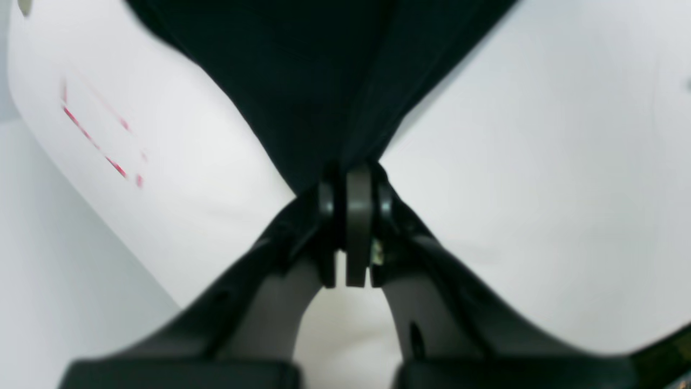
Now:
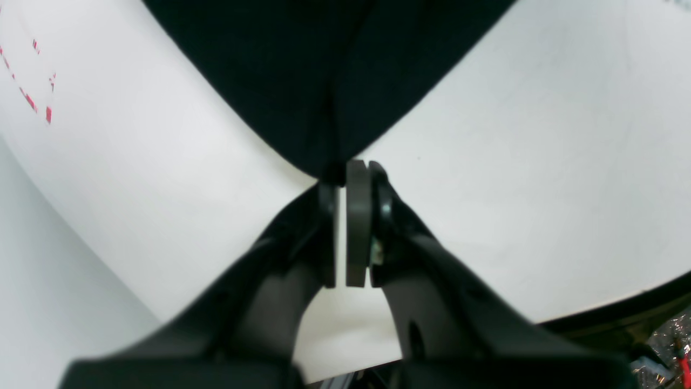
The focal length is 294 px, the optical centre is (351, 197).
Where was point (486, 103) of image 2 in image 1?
[528, 171]
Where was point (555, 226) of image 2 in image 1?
[603, 275]
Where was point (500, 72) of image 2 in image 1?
[538, 147]
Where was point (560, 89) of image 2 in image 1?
[594, 160]
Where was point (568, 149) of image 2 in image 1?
[608, 208]
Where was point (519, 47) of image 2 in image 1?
[553, 127]
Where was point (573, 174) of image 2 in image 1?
[615, 229]
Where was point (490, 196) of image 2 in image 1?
[538, 248]
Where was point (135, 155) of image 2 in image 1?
[208, 212]
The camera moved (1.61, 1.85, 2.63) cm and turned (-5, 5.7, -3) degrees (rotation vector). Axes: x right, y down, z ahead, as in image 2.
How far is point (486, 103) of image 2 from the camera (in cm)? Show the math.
Match in image 1: (528, 171)
Lens distortion: small
Corrected for the turn = (528, 171) rotated by (5, -5.7, 3) degrees = (493, 155)
Disparity in y = 155 - 103 = 52 px
Pixels from centre = 155 - 197 = -42 px
Depth = (focal length * move down - pixels from centre * move ahead) / disparity = (294 * 1.85 - (-42) * 2.63) / 52 = (543.9 - (-110.46)) / 52 = 654.36 / 52 = 12.6 cm
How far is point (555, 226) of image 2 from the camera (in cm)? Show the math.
Match in image 1: (603, 275)
Lens distortion: small
Corrected for the turn = (603, 275) rotated by (5, -5.7, 3) degrees = (549, 255)
Disparity in y = 255 - 226 = 29 px
Pixels from centre = 255 - 197 = 58 px
Depth = (focal length * move down - pixels from centre * move ahead) / disparity = (294 * 1.85 - 58 * 2.63) / 29 = (543.9 - 152.54) / 29 = 391.36 / 29 = 13.5 cm
